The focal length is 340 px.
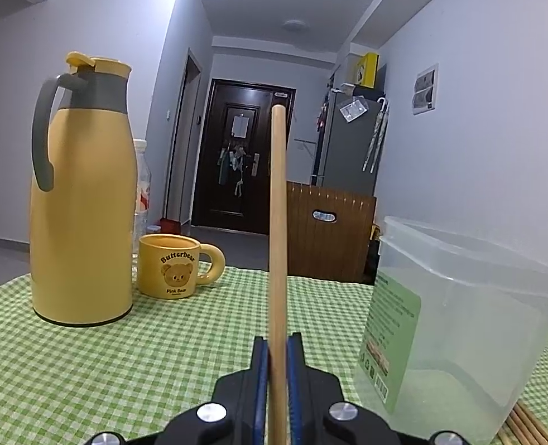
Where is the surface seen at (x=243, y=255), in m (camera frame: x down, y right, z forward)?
(0.350, -0.322, 3.621)

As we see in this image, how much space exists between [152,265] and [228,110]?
4.522 meters

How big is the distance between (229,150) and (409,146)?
2.855 metres

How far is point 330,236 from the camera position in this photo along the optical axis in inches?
52.03

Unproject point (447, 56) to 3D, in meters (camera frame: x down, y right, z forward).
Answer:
(-1.146, 1.138, 1.893)

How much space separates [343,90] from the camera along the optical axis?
307.5 cm

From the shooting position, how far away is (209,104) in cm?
462.6

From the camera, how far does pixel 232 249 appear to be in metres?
3.862

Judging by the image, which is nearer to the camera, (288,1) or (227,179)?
(288,1)

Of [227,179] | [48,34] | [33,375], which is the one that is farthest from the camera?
[227,179]

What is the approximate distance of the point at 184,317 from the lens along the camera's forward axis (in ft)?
1.414

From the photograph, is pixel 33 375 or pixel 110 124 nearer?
pixel 33 375

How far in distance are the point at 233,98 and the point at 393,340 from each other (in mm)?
4805

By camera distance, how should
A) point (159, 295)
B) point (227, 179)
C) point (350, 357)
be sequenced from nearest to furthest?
point (350, 357)
point (159, 295)
point (227, 179)

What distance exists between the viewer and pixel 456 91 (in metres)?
1.785

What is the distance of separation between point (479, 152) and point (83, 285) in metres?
1.791

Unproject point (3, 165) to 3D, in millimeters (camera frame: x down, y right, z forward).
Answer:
(-614, -2484, 2423)

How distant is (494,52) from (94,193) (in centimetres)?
190.6

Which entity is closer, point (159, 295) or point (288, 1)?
point (159, 295)

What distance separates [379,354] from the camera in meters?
0.275

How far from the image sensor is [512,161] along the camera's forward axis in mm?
1245

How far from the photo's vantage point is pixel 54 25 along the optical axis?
7.426 feet

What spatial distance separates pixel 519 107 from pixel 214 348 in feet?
5.215
